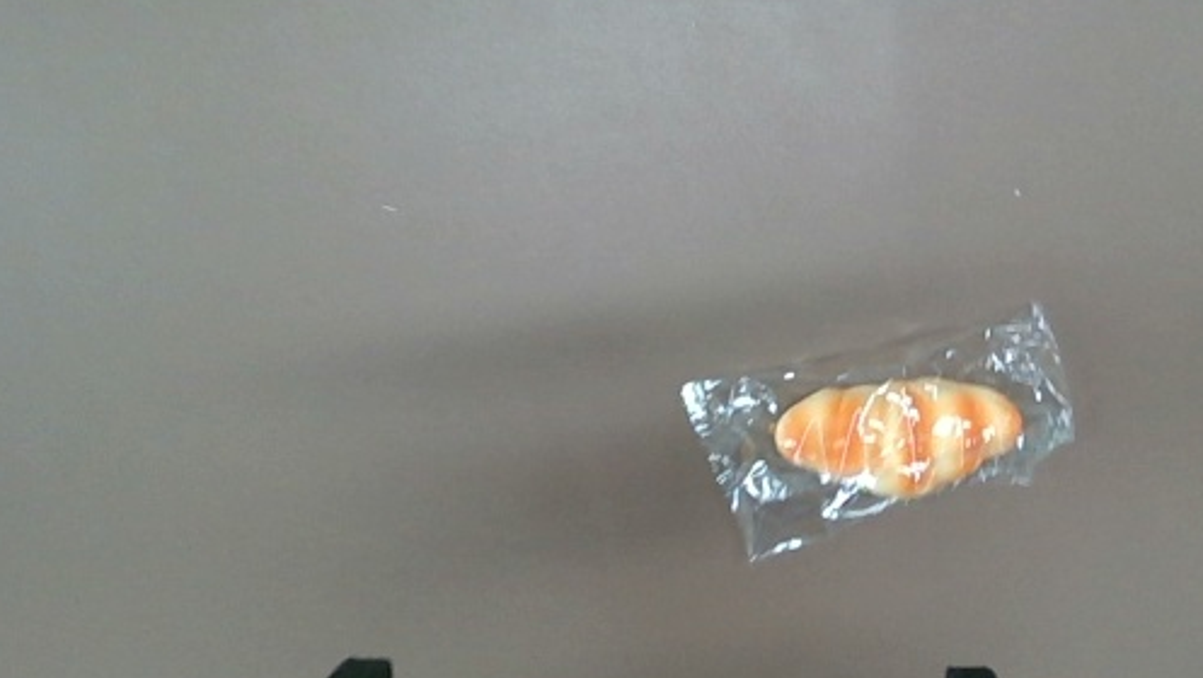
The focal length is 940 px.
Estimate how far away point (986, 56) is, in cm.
49.6
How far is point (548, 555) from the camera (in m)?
0.52
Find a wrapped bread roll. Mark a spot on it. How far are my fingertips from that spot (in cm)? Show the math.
Where the fingertips would meet: at (660, 630), depth ≈ 16.3 cm
Wrapped bread roll: at (896, 434), depth ≈ 49.9 cm
Ahead = object depth - fingertip depth = 49.9 - 16.3 = 33.6 cm
Right of the fingertips ≈ 10.0 cm
Down from the fingertips ≈ 0.3 cm
Straight-line distance = √(ahead² + right² + down²) = √(33.6² + 10.0² + 0.3²) = 35.1 cm
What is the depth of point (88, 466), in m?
0.50
